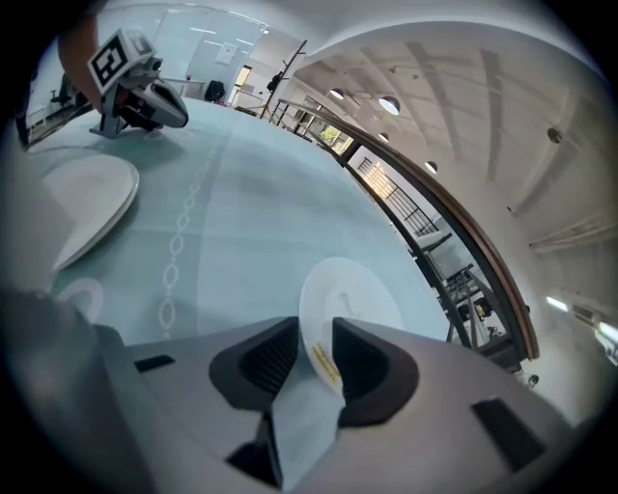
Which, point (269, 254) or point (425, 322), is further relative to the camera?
point (425, 322)

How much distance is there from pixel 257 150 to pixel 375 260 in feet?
1.168

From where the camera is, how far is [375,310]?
0.568 ft

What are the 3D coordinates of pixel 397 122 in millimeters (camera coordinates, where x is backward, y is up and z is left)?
(-4194, 4736, -3217)

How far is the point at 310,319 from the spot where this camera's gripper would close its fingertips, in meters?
0.023

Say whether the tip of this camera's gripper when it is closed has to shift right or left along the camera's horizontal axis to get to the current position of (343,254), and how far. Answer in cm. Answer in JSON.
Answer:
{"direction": "right", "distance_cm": 5.1}

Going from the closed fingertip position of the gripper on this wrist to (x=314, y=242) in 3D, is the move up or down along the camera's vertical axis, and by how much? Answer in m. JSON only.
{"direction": "up", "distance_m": 0.055}

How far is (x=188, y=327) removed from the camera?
0.072 m

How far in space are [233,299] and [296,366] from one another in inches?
2.84

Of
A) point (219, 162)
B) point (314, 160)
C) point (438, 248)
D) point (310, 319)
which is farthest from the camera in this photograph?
point (438, 248)

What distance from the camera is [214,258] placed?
112mm

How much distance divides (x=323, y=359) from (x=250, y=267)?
107 millimetres

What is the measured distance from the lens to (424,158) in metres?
4.346

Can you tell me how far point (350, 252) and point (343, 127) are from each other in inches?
40.82

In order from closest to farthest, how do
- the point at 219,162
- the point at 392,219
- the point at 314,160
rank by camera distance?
1. the point at 219,162
2. the point at 314,160
3. the point at 392,219

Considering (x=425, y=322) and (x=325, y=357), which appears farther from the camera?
(x=425, y=322)

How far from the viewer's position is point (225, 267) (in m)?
0.113

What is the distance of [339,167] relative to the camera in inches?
26.53

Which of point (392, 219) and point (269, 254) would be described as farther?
point (392, 219)

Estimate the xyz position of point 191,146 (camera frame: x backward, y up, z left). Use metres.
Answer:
(-0.182, 0.172, 0.214)

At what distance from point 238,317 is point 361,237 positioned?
0.256 meters

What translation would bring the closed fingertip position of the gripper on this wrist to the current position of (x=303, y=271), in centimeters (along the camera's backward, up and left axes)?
(-5.0, 2.3, 0.4)

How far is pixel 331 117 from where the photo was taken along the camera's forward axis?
940mm

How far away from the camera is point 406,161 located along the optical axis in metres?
0.534

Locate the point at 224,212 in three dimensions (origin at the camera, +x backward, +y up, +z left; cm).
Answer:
(-14.6, 3.5, 9.9)

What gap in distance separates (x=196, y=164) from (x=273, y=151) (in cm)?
22.6

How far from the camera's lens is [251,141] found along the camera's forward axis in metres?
0.314
